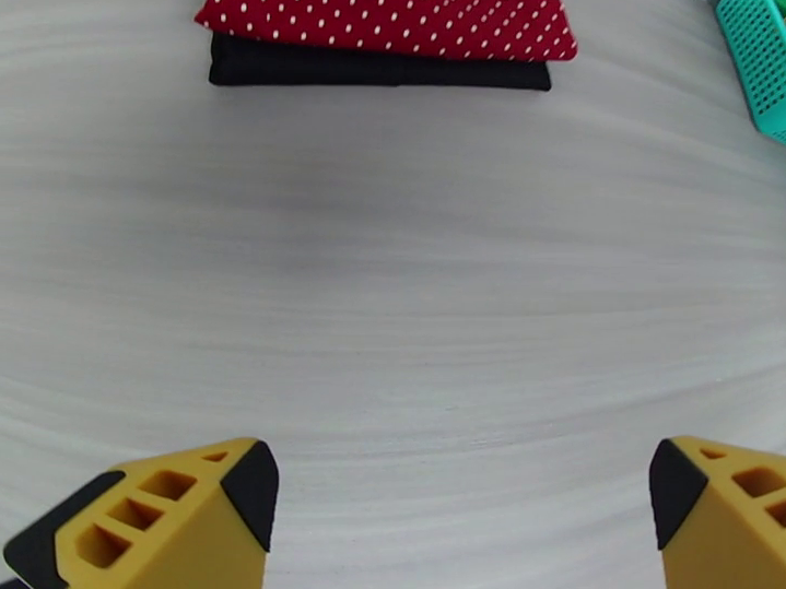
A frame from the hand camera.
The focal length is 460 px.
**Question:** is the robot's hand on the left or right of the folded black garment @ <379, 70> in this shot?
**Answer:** right

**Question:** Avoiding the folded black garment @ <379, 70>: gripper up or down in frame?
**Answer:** down

